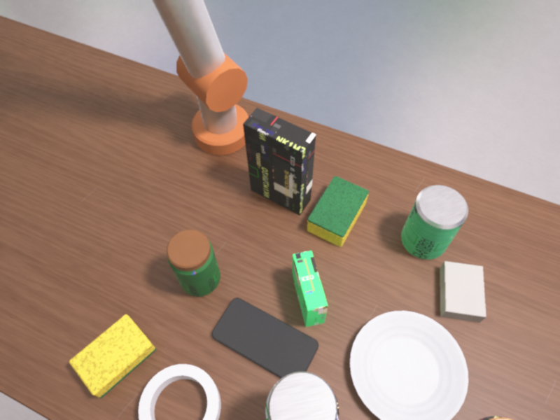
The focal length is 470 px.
What's the camera's distance to the jar @ (193, 262)? Answer in a sentence.
It's roughly 0.627 m from the lens.

What's the camera's distance to the box @ (279, 159)? Answer in a sentence.
It's roughly 0.688 m from the lens.

What's the camera's distance to the can @ (433, 222)? Answer in a sentence.
It's roughly 0.654 m from the lens.

What's the camera's distance to the spot at (318, 413)? Answer in a sentence.
It's roughly 0.499 m from the lens.

